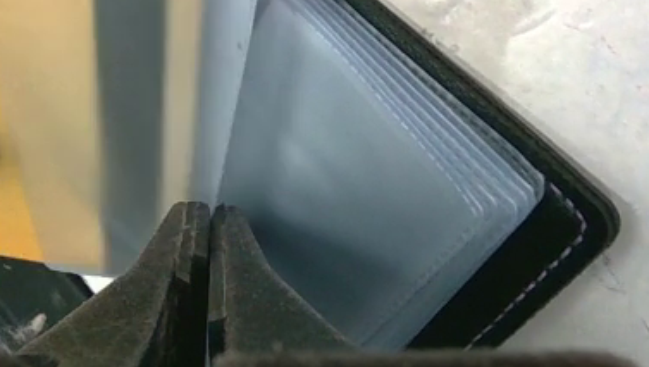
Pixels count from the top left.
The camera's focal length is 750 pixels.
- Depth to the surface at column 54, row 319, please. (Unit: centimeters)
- 23.2 cm.
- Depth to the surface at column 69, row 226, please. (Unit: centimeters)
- 15.8 cm.
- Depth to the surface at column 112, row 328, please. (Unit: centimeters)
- 8.5 cm.
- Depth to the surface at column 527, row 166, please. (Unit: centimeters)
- 11.9 cm.
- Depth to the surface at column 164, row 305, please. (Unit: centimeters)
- 9.2 cm.
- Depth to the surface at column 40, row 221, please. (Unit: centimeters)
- 15.6 cm.
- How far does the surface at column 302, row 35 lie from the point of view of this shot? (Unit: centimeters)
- The depth is 12.8 cm.
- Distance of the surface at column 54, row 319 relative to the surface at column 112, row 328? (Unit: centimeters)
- Around 16.2 cm, point to point.
